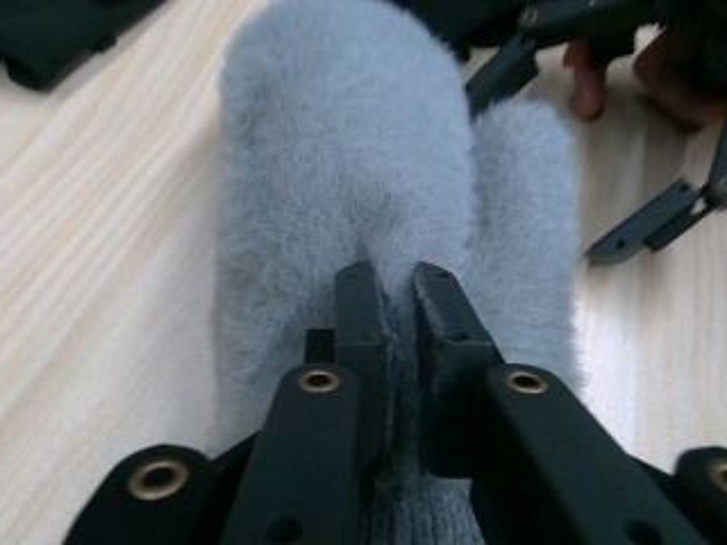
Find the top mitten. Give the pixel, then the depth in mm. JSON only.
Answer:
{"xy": [344, 146], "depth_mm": 149}

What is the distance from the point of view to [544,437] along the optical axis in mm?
61

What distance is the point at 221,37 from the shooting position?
0.820 feet

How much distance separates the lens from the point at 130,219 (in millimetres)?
186

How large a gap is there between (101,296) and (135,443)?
5.4 cm

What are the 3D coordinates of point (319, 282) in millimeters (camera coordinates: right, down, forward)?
(-12, 3, 129)

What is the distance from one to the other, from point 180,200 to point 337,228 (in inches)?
3.46

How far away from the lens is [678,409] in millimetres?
176

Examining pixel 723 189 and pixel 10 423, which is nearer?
pixel 10 423

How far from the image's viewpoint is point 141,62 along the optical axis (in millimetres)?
233

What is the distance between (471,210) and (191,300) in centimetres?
10.0

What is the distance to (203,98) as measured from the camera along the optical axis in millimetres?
225

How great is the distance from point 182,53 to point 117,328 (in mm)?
149

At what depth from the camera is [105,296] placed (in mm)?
168

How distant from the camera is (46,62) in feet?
0.667

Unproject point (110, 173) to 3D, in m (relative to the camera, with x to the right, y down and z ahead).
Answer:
(-0.102, -0.040, 0.195)

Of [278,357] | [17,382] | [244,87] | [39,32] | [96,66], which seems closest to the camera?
[278,357]

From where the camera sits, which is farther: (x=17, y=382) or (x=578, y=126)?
(x=578, y=126)
